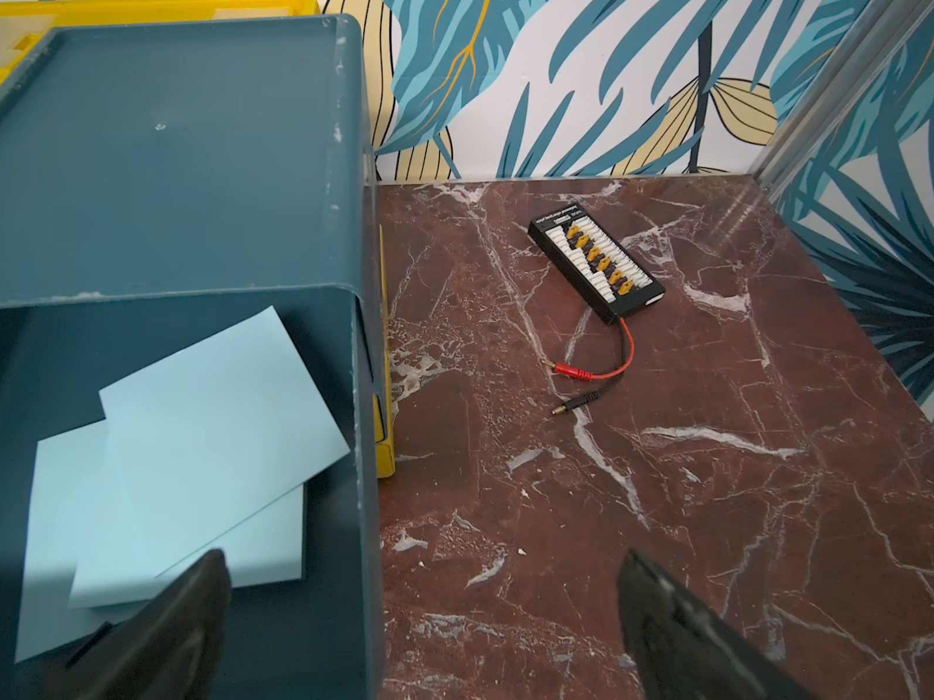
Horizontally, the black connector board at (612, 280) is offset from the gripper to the right.
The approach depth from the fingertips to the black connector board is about 33.1 cm.
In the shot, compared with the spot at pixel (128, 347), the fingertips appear lower.
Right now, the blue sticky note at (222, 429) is 11.6 cm from the gripper tips.
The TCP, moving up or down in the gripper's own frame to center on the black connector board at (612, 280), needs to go 3.9 cm down.
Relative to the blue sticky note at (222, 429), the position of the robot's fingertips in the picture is lower.
